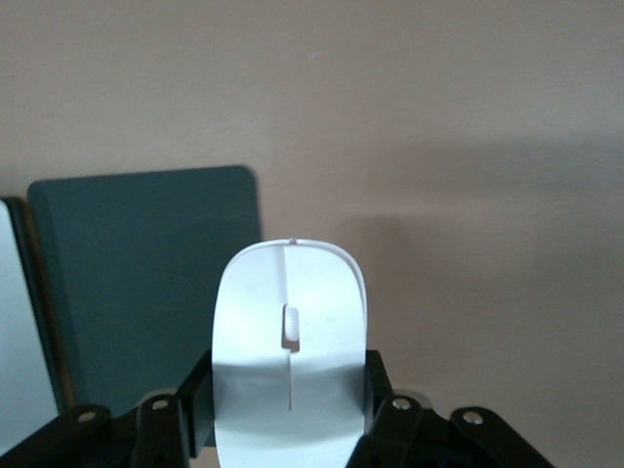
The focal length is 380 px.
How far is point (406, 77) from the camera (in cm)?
21.8
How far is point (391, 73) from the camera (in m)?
0.22
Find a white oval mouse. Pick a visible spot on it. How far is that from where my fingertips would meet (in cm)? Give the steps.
Where the fingertips would meet: at (291, 381), depth: about 16.4 cm
White oval mouse: at (289, 331), depth: about 13.5 cm
Ahead = object depth - fingertip depth = 13.5 - 16.4 = -2.9 cm
Right of the fingertips: about 0.1 cm
Down from the fingertips: about -2.9 cm
Straight-line distance = sqrt(ahead^2 + right^2 + down^2) = sqrt((-2.9)^2 + 0.1^2 + (-2.9)^2) = 4.1 cm
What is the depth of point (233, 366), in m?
0.14
